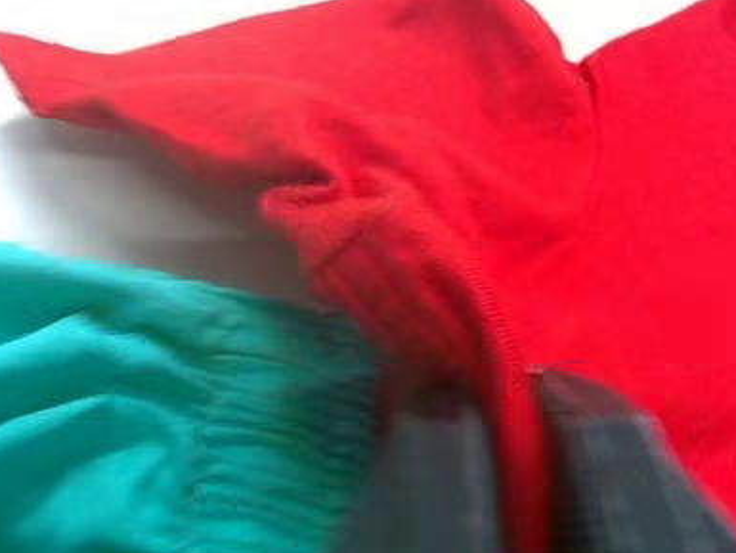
- Say the depth of the surface at <425, 366>.
- 8.3 centimeters
- What's the extra depth of the surface at <541, 138> beyond the surface at <333, 211>?
- 4.9 centimeters
- Which of the surface at <700, 540> and the surface at <234, 467> is at the greater distance from the camera?
- the surface at <234, 467>
- In this picture, how far from the camera is the surface at <348, 77>?
- 14.1 centimeters
- how far away is the surface at <281, 39> from the camera in this shot
- 14.5 centimeters
- Based on this photo, what's the distance between the surface at <234, 467> and the surface at <700, 540>?
- 5.0 centimeters
